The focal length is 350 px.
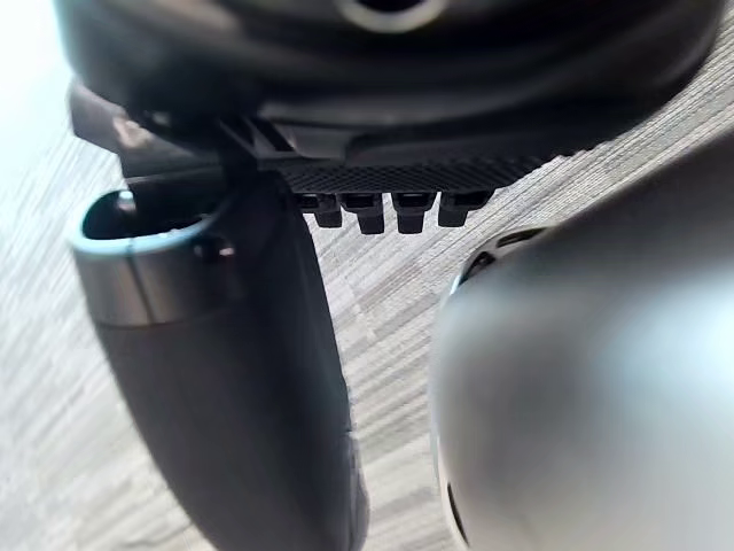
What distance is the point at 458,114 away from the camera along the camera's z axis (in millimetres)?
55

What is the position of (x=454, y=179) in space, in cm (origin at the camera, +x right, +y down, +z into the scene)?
(1.9, -2.4, 8.1)

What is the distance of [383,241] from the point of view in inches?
27.58

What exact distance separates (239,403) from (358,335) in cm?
66.5

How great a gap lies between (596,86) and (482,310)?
85 millimetres

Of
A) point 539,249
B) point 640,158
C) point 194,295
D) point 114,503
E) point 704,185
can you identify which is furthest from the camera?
point 114,503

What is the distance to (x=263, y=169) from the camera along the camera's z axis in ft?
0.206

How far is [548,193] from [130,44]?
0.613m

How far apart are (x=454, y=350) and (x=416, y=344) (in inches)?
20.27

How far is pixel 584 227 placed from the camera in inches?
4.45

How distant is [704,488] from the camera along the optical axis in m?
0.094

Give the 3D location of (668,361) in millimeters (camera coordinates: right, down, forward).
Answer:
(63, 17, 74)

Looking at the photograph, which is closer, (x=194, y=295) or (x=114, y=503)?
(x=194, y=295)

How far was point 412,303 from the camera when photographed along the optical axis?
2.162 feet

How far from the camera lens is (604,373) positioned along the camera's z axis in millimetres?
82

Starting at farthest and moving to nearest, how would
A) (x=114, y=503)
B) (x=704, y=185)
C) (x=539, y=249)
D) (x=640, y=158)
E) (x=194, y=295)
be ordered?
(x=114, y=503), (x=640, y=158), (x=539, y=249), (x=704, y=185), (x=194, y=295)

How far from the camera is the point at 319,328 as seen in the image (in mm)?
69

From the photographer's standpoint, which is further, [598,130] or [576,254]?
[576,254]

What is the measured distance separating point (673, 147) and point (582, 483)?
0.569 meters

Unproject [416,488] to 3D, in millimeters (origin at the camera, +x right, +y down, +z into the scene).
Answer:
(77, 375, 625)

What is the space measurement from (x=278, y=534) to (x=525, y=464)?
0.106 m

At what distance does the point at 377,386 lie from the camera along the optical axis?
680mm

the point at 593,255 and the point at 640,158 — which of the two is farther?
the point at 640,158
